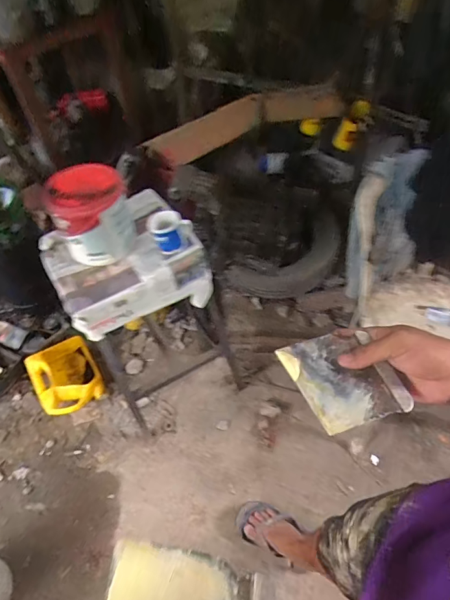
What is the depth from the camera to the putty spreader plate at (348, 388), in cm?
42.4
